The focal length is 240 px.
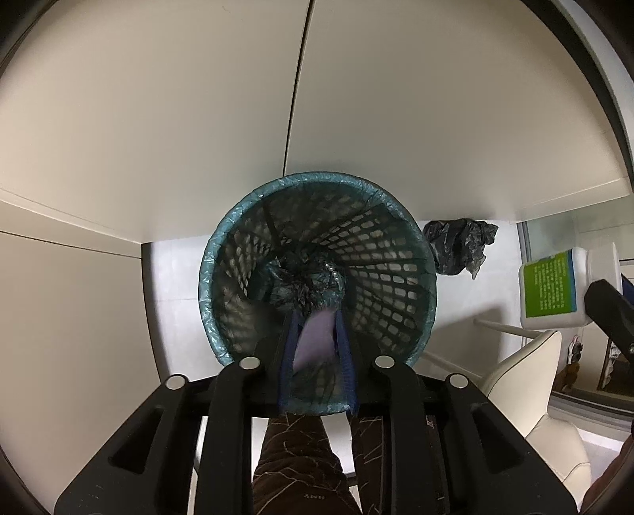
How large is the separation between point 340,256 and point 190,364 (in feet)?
2.083

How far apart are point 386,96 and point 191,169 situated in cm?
22.5

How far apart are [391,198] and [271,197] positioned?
14.7 cm

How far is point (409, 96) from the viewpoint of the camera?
0.157 m

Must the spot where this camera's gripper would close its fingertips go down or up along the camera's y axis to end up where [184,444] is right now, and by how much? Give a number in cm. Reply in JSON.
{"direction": "down", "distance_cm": 1.7}

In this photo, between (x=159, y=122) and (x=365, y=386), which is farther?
(x=159, y=122)

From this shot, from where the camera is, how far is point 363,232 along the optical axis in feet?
1.201

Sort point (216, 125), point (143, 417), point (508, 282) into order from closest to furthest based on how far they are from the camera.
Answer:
point (143, 417) → point (216, 125) → point (508, 282)

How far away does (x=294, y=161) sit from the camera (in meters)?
0.275

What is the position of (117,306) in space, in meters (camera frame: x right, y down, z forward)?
(-0.490, 0.115, 0.449)

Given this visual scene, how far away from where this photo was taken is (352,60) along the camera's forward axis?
0.120 meters

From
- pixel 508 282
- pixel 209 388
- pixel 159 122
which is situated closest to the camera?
pixel 209 388

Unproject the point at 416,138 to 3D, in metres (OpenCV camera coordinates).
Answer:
(0.112, -0.135, 0.228)

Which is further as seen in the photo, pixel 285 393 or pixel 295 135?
pixel 295 135

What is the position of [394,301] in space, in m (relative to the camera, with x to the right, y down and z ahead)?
(0.120, 0.062, 0.352)

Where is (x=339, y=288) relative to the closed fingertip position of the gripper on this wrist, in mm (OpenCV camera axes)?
(53, 24, 384)

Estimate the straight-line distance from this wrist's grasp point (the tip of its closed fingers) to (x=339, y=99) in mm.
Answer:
170

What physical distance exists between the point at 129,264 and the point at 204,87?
602 millimetres

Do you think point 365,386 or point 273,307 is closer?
point 365,386

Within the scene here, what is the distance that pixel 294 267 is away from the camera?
0.495 meters

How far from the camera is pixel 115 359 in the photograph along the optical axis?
40.2 cm

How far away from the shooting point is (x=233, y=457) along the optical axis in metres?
0.040

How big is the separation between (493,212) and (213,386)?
0.904 metres

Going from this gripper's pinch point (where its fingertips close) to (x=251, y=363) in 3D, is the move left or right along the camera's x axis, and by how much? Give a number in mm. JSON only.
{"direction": "left", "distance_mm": 21}

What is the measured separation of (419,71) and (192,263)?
774 millimetres

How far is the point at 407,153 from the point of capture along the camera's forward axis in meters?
0.264

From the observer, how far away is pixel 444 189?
1.374 ft
